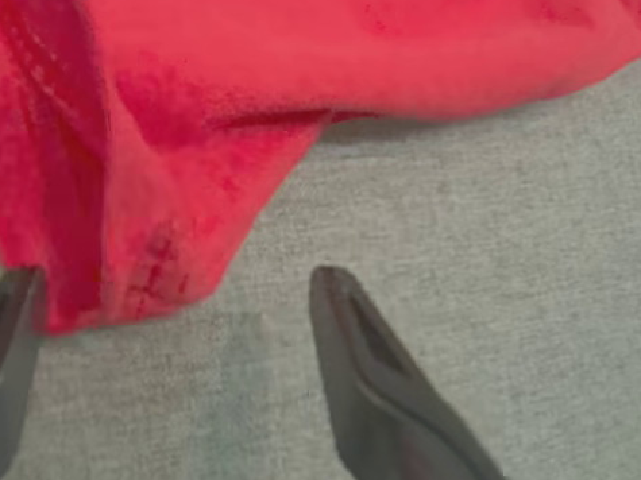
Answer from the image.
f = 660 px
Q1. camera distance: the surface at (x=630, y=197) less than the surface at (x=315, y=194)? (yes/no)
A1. no

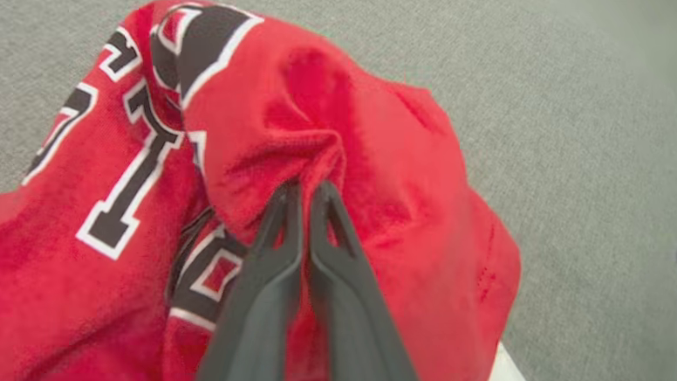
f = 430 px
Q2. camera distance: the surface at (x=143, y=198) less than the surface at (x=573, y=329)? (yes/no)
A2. yes

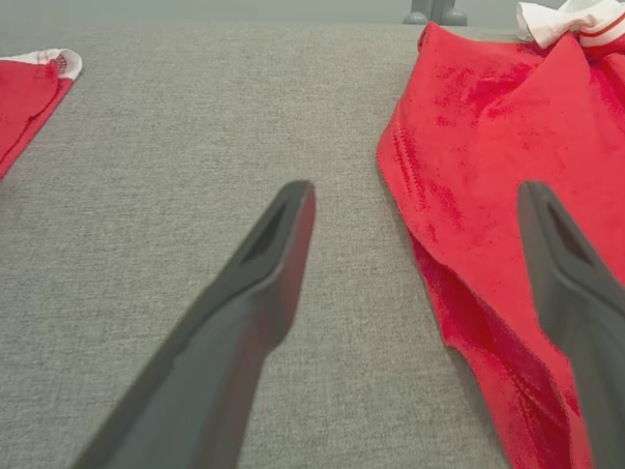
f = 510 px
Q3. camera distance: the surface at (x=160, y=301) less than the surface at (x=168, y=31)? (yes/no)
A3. yes

